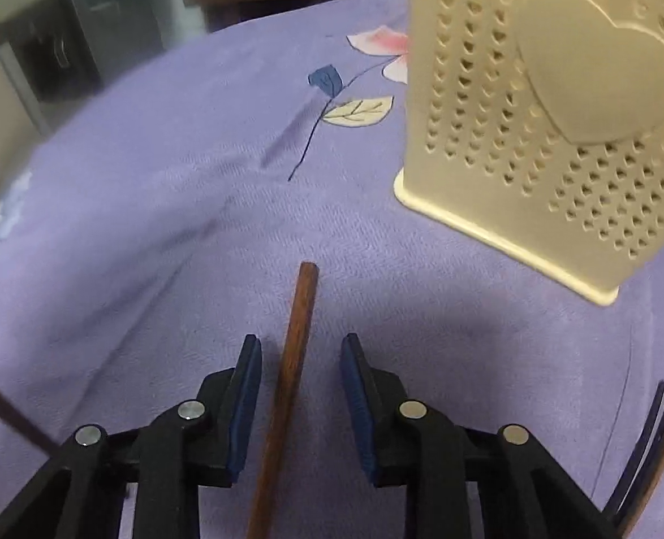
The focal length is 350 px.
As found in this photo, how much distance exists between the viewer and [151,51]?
710 millimetres

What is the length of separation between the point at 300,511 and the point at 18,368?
15.6 cm

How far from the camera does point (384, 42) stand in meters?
0.264

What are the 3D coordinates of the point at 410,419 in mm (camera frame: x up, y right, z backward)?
(-36, 19, -77)

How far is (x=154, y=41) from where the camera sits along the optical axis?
0.702 metres

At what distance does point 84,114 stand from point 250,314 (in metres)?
0.282

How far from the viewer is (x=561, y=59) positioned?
6.9 centimetres

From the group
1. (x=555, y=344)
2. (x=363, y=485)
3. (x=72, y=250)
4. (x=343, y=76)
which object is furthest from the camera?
(x=343, y=76)

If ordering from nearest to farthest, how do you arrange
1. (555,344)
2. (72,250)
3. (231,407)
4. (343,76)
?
(231,407)
(555,344)
(72,250)
(343,76)

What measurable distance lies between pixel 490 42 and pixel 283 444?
147mm

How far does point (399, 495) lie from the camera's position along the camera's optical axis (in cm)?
10.0

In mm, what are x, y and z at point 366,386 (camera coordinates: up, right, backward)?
(-32, 10, -92)

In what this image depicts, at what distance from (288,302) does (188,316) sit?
0.043 meters

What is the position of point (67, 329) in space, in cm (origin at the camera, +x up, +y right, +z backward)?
(-3.1, -12.9, -13.2)

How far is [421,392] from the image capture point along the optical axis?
4.68 inches

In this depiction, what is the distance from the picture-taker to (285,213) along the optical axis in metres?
0.163

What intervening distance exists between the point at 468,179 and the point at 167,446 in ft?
0.445

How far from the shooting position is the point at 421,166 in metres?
0.141

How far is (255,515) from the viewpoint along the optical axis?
0.315 ft

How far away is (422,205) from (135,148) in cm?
19.0

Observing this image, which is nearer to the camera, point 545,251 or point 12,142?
point 545,251

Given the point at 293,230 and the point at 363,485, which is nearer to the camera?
the point at 363,485
